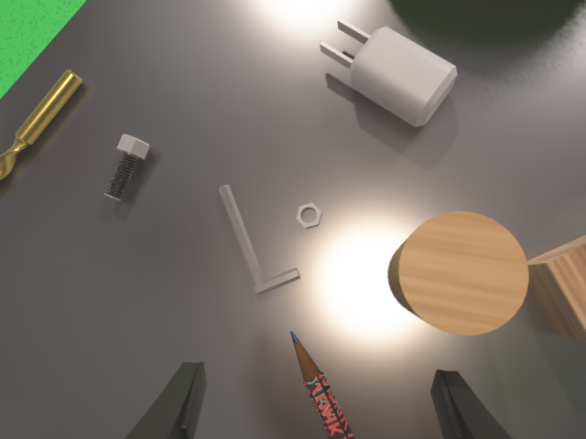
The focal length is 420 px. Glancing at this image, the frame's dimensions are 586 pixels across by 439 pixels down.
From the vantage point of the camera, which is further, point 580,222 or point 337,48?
point 337,48

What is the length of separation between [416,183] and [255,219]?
7.1 centimetres

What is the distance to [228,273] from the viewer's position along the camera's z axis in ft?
0.605

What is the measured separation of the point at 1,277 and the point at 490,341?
0.730ft

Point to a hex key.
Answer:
(249, 251)

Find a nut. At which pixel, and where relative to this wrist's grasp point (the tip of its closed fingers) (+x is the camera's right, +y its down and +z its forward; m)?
(304, 209), offset (-0.003, -0.055, 0.046)

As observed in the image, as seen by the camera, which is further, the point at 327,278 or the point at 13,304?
the point at 13,304

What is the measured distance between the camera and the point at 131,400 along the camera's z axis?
0.601ft

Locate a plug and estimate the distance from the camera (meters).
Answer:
(396, 72), 0.163 meters

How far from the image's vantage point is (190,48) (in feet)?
0.671

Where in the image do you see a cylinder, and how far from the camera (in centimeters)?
(460, 273), 11.3 centimeters

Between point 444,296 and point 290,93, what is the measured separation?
11.9 cm

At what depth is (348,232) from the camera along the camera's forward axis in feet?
0.585

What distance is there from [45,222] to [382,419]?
0.178 metres

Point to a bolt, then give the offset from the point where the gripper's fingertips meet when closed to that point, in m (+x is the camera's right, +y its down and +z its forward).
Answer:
[127,161], offset (-0.084, -0.077, 0.057)

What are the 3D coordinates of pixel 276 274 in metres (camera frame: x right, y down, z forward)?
(-0.007, 0.024, 0.181)

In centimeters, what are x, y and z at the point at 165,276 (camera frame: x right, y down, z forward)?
(-5.8, 2.6, 18.9)

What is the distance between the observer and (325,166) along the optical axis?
0.184 m

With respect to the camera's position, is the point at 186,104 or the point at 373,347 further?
the point at 186,104

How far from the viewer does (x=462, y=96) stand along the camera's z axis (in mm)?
179

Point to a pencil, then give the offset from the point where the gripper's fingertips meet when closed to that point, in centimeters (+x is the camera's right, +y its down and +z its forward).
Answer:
(321, 395), offset (0.3, 1.8, 2.8)

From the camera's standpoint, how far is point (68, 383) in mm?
189

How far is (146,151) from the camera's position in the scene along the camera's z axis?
0.192 m
